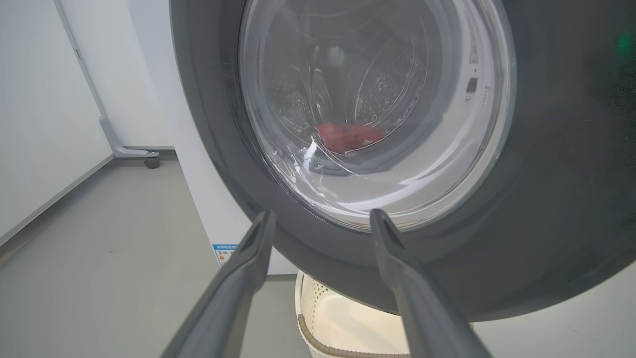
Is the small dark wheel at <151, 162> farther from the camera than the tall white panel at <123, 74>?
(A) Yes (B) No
A

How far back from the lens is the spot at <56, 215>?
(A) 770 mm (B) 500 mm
A

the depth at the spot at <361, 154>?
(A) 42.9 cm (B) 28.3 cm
A

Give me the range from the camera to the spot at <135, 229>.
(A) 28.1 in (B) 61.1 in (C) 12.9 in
A

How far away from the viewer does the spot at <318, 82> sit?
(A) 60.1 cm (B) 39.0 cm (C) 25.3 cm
B

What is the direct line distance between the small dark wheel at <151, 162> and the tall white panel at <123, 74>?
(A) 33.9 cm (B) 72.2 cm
A

